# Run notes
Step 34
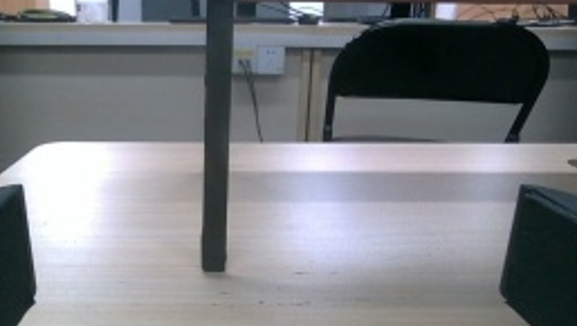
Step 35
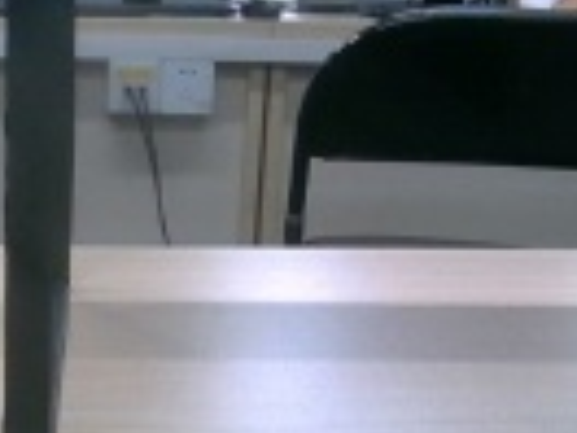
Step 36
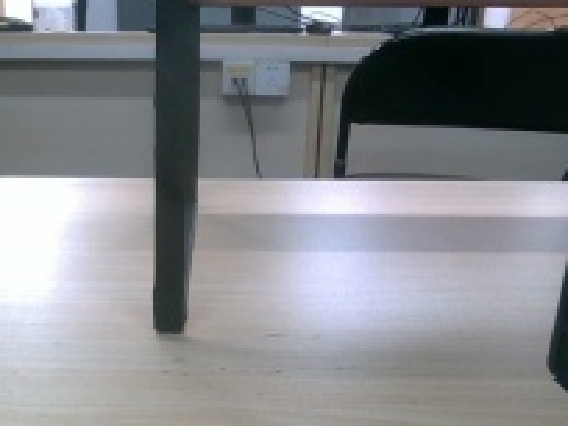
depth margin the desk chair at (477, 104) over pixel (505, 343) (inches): 29.0
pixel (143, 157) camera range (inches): 56.4
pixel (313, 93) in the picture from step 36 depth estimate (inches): 57.2
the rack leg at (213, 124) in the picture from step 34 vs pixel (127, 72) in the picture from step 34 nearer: rack leg at (213, 124) in the picture from step 34
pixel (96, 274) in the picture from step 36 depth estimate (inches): 13.9
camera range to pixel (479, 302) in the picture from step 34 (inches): 11.1
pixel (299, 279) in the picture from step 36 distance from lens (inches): 14.4
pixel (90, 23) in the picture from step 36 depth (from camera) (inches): 83.4
